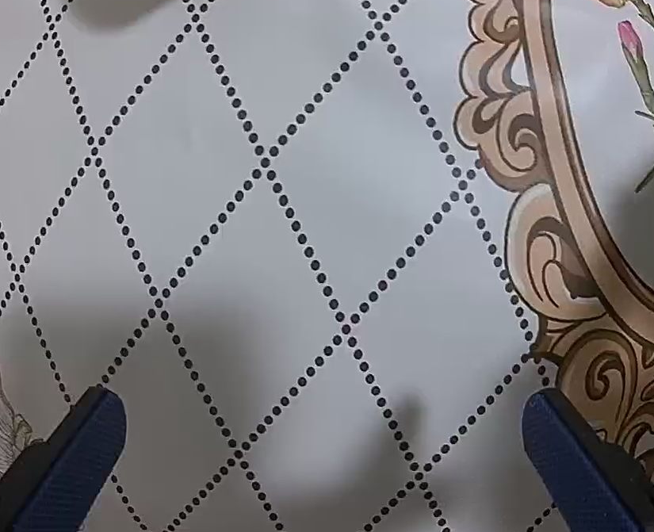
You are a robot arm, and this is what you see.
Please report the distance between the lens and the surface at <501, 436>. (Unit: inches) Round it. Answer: 10
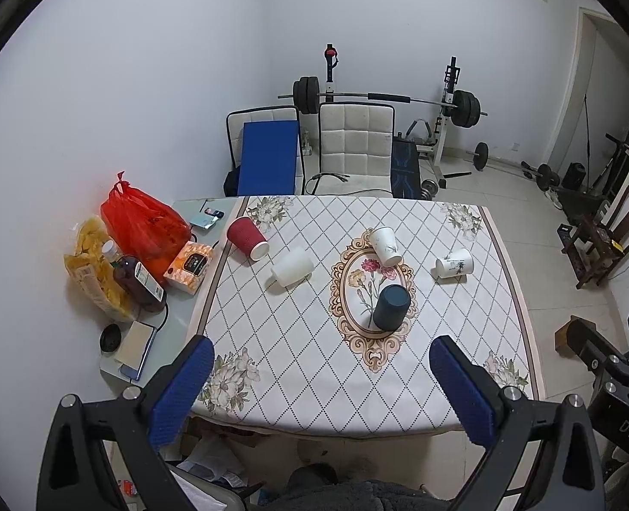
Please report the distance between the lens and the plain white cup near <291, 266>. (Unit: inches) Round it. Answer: 25
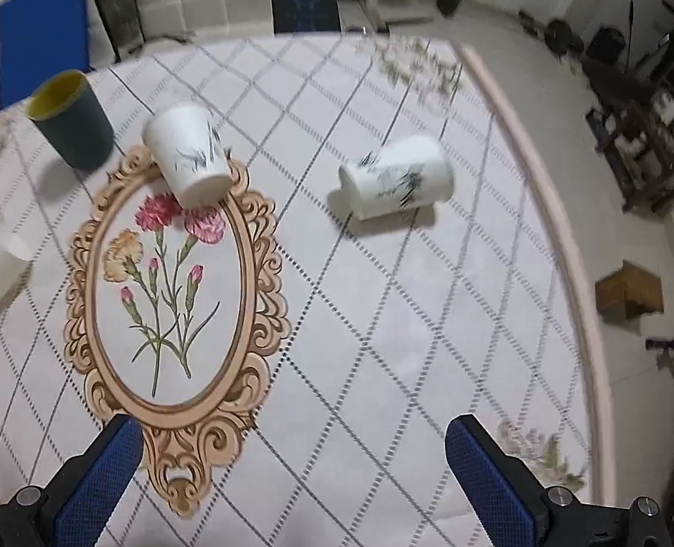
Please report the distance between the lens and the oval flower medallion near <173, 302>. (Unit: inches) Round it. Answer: 12
